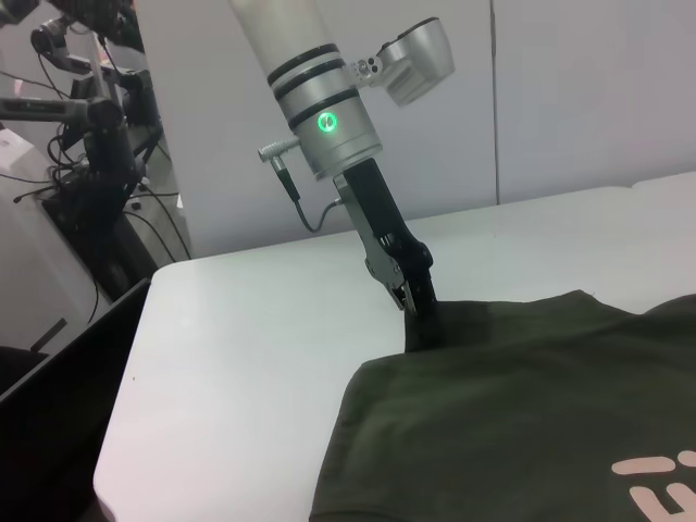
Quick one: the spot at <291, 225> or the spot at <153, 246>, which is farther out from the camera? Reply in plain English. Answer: The spot at <153, 246> is more distant.
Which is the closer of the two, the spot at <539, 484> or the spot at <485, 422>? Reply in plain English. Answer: Pretty sure it's the spot at <539, 484>.
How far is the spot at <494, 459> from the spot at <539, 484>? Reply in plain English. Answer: ~33 millimetres
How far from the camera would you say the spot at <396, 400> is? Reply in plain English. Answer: 477 millimetres or so.
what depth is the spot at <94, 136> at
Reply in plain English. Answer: The depth is 1402 millimetres.
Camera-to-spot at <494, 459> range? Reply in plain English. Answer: Maybe 408 millimetres.
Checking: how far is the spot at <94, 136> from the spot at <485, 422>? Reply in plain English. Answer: Approximately 1211 millimetres.
